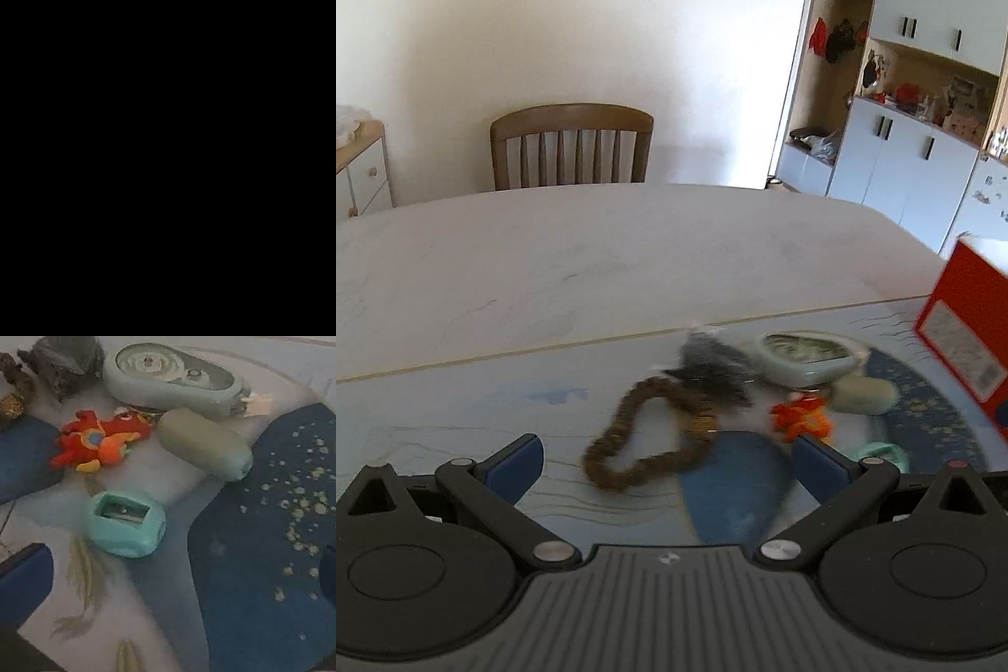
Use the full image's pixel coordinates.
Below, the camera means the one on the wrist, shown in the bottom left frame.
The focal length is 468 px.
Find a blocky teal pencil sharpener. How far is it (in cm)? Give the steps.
Position in the image: (125, 522)
Opposite edges: (84, 519), (165, 531)
Span in pixels = sqrt((165 - 84)^2 + (531 - 519)^2) = 82 px
Physical span: about 3.7 cm
Distance = focal length * physical span / span in pixels = 468 * 3.7 / 82 = 21.1 cm
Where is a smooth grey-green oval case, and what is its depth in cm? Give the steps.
Position in the image: (206, 443)
Opposite edges: (160, 418), (250, 469)
Span in pixels = sqrt((250 - 160)^2 + (469 - 418)^2) = 103 px
Physical span: about 5.4 cm
Distance = focal length * physical span / span in pixels = 468 * 5.4 / 103 = 24.5 cm
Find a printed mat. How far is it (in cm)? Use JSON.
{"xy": [299, 502], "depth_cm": 23.0}
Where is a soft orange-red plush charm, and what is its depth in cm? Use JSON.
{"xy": [99, 443], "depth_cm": 24.0}
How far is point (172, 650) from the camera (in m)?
0.188
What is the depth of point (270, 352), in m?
0.296
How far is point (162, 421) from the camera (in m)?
0.242
